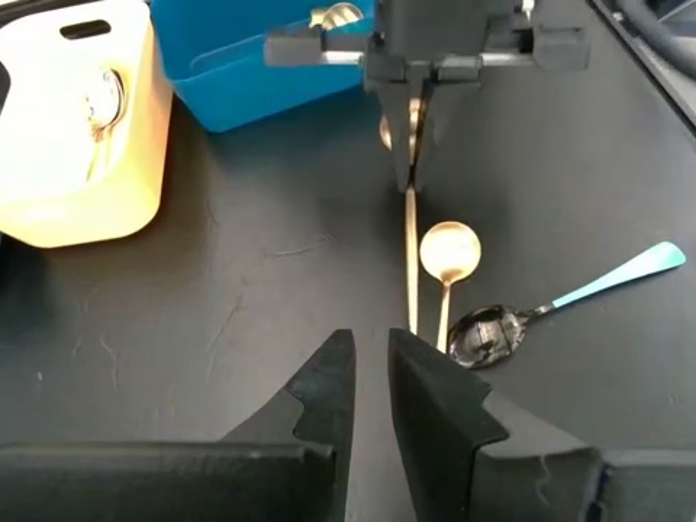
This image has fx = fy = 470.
distance, fingertips to the teal spoon at pixel [486, 334] - 0.209 m
left or right from the jaws to the teal handle - right
left or right from the jaws to the gold spoon at pixel [451, 245] - right
fingers to the gold spoon at pixel [451, 245] forward along the gripper's pointing direction - 0.204 m
forward reach from the jaw tips to the teal handle - 0.187 m
